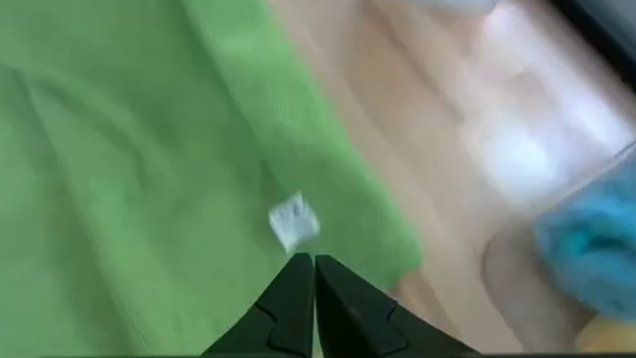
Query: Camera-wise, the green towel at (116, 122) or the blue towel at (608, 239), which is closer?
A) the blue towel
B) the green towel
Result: A) the blue towel
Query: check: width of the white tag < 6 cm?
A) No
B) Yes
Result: B) Yes
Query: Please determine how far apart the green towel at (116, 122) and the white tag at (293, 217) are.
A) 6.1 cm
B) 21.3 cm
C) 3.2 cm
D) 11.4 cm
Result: D) 11.4 cm
